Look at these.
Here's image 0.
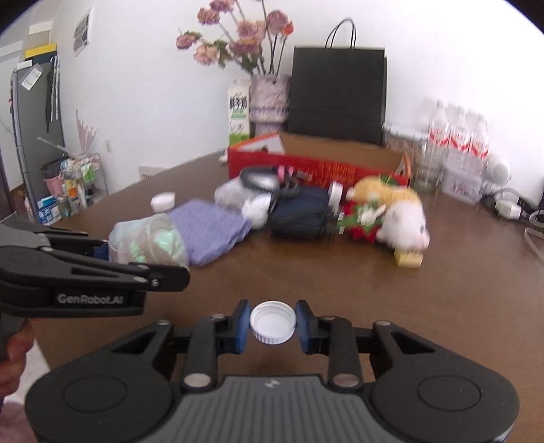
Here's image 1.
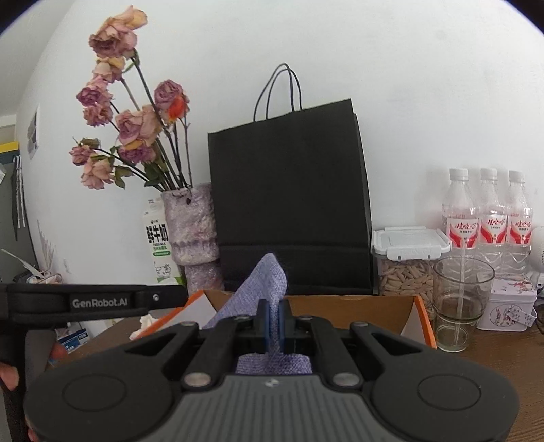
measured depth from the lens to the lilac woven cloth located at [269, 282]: 6.4in.
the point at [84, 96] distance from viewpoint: 11.1in.
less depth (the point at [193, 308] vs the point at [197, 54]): The point at [193, 308].
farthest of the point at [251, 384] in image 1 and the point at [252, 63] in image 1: The point at [252, 63] in image 1.
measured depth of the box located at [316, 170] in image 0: 15.7in.
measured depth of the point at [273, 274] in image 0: 10.3in.
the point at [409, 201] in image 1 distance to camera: 15.4in.
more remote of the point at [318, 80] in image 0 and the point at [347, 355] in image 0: The point at [318, 80] in image 0.
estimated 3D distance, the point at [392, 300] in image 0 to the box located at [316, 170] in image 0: 9.9in.
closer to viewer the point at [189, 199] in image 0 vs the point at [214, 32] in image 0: The point at [189, 199] in image 0.
